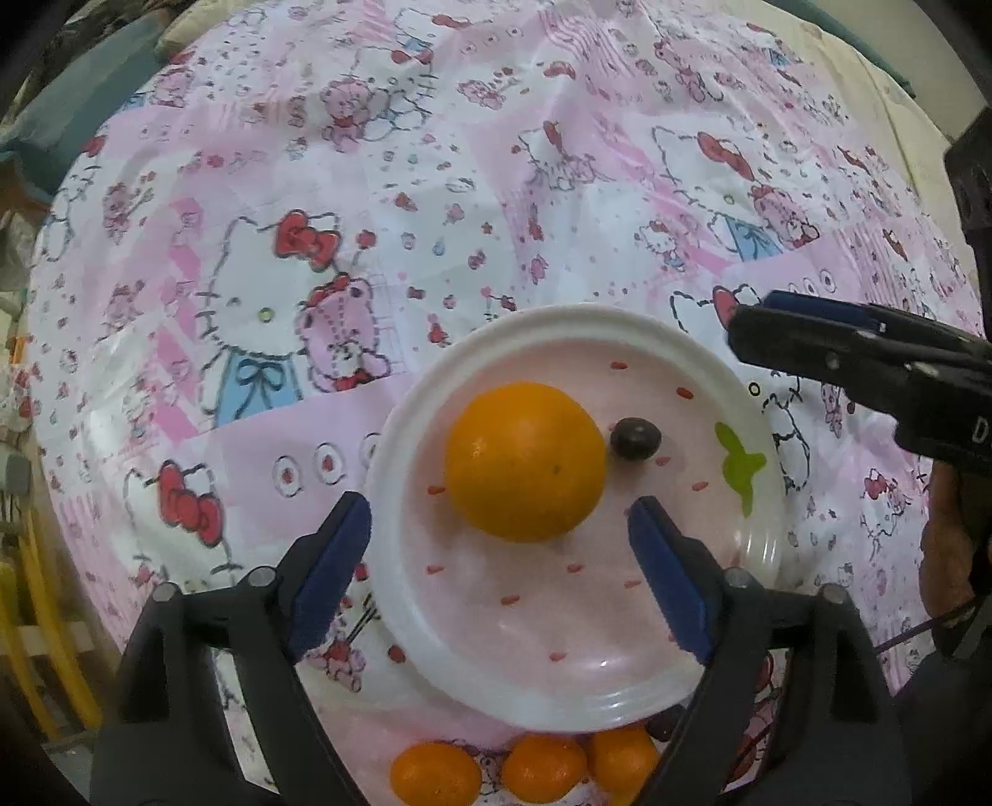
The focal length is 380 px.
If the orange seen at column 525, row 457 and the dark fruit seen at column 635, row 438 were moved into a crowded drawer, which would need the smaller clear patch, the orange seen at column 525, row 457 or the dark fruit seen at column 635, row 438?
The dark fruit
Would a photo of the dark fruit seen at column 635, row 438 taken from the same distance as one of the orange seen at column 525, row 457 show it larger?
No
